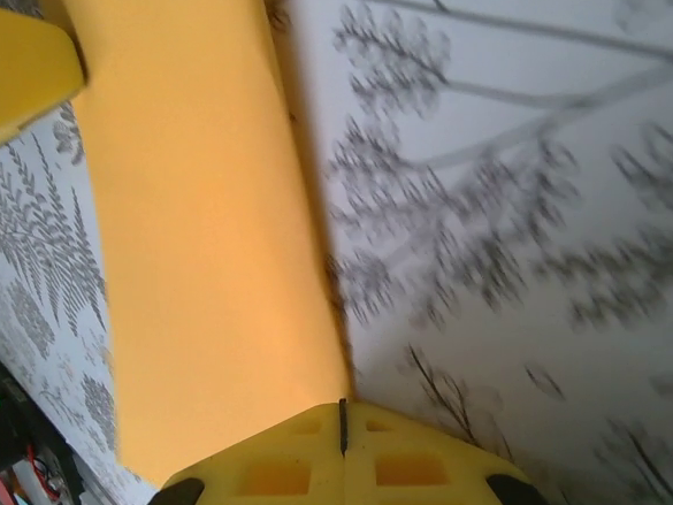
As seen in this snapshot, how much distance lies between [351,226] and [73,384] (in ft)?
0.812

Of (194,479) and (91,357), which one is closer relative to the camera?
(194,479)

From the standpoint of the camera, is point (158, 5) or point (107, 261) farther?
point (107, 261)

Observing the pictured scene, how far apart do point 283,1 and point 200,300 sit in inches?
2.91

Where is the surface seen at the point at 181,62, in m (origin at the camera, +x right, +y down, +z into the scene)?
(-0.032, -0.039, 0.091)

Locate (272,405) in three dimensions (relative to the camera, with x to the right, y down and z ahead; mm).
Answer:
(-16, 37, 109)

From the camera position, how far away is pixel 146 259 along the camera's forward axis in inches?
5.06

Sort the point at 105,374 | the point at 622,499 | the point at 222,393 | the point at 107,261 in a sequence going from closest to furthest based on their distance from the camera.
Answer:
the point at 622,499 < the point at 222,393 < the point at 107,261 < the point at 105,374

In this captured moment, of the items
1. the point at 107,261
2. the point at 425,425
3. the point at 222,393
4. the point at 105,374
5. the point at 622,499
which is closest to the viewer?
the point at 622,499

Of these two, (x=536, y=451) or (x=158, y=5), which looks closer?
(x=536, y=451)

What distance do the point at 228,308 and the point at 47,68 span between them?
0.244 feet

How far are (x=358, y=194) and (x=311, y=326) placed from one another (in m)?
0.031

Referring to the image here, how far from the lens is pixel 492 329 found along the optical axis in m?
0.066

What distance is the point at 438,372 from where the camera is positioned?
7.5cm

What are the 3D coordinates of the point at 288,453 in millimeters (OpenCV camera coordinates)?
(-8, 31, 70)

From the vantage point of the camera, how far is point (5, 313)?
1.037 ft

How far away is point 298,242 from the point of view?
85 millimetres

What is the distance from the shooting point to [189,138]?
98 mm

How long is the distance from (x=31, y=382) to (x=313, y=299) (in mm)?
358

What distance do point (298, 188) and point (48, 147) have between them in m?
0.121

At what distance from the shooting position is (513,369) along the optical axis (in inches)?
2.59

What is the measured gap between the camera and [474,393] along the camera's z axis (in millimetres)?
72

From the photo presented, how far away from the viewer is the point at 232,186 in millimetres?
93
